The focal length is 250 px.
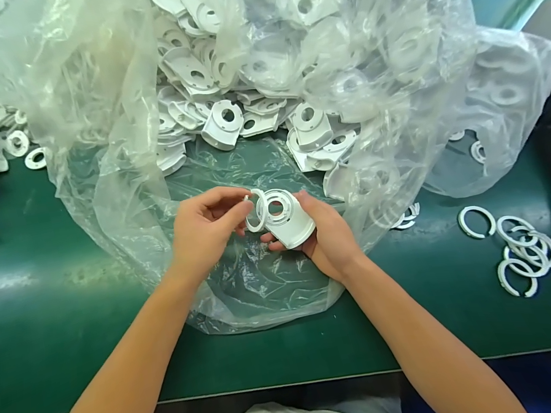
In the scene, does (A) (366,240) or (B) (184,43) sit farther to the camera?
(B) (184,43)

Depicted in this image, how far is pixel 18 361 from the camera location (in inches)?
12.38

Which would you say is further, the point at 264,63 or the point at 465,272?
the point at 264,63

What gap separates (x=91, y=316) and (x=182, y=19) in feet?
1.516

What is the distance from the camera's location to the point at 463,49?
326 millimetres

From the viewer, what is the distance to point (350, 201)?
35.7 centimetres

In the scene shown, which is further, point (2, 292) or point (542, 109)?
point (542, 109)

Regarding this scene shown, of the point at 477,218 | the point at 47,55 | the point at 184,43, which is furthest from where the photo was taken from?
the point at 184,43

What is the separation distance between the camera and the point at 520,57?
1.339 ft

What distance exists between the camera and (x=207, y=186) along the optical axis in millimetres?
408

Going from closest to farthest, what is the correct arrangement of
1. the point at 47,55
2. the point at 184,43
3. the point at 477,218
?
the point at 47,55 < the point at 477,218 < the point at 184,43

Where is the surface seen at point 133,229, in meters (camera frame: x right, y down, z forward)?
(-0.210, 0.034, 0.367)

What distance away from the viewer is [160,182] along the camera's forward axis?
380 millimetres

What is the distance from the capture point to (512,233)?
377mm

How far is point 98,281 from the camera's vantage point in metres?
0.352

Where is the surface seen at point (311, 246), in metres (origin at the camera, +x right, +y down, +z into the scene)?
(0.051, 0.056, 0.349)

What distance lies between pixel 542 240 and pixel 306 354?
15.05 inches

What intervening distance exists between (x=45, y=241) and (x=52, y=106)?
199 millimetres

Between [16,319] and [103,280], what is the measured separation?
0.115m

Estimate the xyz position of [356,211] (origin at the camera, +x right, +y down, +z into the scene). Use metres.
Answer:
(0.116, 0.008, 0.357)

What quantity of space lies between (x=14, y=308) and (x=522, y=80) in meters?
0.841

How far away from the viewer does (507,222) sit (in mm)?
382

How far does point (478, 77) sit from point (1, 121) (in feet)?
2.837
